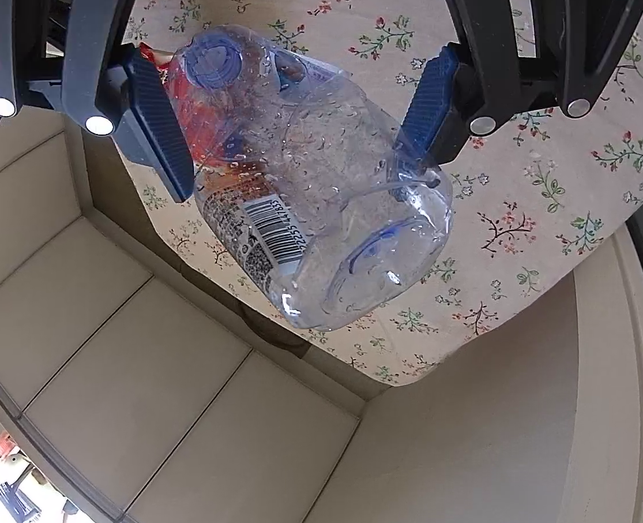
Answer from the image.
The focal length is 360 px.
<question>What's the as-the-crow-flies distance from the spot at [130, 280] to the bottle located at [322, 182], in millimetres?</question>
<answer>1094mm</answer>
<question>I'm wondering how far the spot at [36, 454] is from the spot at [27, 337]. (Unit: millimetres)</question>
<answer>355mm</answer>
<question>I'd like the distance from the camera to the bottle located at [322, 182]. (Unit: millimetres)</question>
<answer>103mm</answer>
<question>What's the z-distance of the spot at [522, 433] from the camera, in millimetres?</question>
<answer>361mm</answer>
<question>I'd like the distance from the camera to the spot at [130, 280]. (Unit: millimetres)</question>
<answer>1012mm</answer>
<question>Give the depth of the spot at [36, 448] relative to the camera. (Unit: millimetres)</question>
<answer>606mm</answer>
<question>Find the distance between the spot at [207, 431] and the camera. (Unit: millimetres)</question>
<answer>827mm</answer>
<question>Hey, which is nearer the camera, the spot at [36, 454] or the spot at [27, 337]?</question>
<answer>the spot at [36, 454]</answer>
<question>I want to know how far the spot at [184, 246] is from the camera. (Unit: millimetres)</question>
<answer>514mm</answer>
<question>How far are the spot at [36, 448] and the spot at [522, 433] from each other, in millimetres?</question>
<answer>1060mm</answer>
